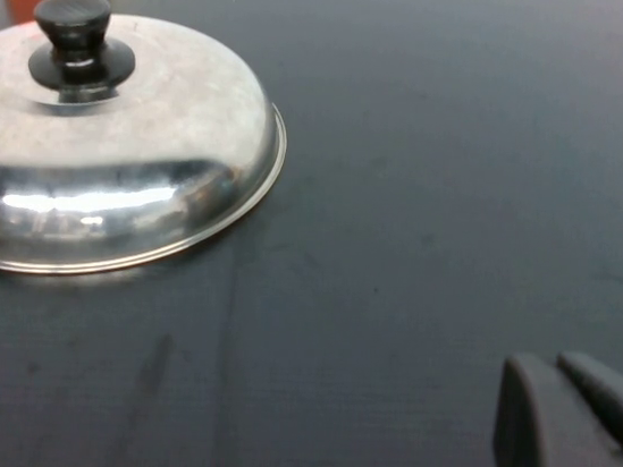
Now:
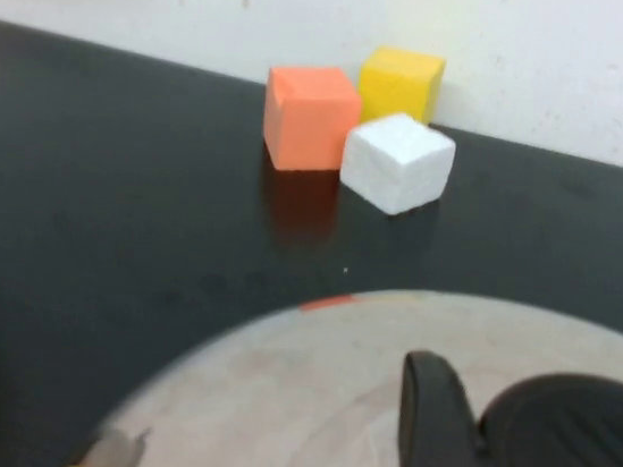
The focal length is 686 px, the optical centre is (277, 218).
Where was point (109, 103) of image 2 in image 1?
out of view
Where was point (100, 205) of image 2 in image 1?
out of view
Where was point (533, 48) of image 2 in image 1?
out of view
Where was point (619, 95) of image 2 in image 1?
out of view
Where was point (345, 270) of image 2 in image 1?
hidden
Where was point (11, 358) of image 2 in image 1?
out of view
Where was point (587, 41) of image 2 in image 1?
out of view
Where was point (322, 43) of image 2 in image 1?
out of view
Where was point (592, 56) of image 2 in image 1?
out of view
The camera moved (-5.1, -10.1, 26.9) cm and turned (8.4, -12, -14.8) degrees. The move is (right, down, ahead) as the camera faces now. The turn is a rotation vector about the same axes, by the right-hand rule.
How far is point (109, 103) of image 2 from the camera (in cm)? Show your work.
Match in image 1: out of view, so can't triangulate
Depth ≈ 36.7 cm
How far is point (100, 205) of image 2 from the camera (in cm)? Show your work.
Match in image 1: out of view, so can't triangulate
Depth ≈ 29.4 cm
